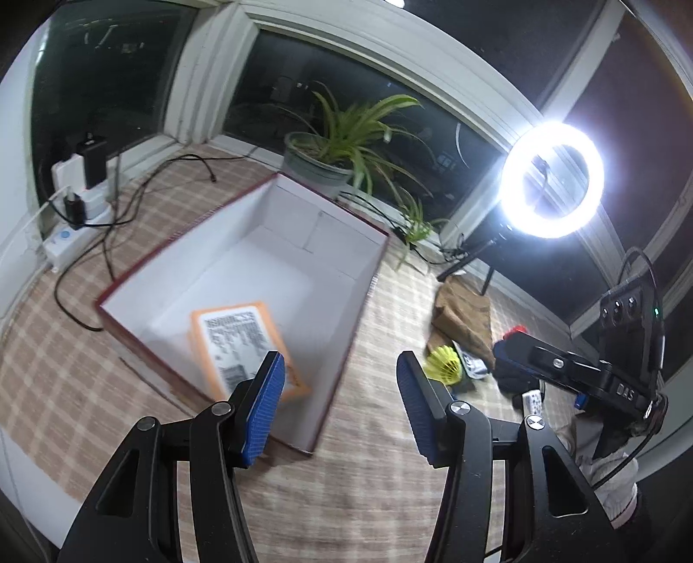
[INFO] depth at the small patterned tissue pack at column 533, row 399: 0.39 m.
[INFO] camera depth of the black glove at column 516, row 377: 0.44 m.
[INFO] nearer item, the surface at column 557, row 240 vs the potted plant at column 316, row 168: The potted plant at column 316, row 168.
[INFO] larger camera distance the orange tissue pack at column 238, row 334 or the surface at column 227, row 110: The surface at column 227, row 110.
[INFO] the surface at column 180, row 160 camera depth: 0.43 m.
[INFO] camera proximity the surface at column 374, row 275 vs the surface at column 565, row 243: The surface at column 374, row 275.
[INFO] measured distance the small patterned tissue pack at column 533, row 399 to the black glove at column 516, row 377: 0.06 m.
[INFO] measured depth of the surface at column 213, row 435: 0.06 m.
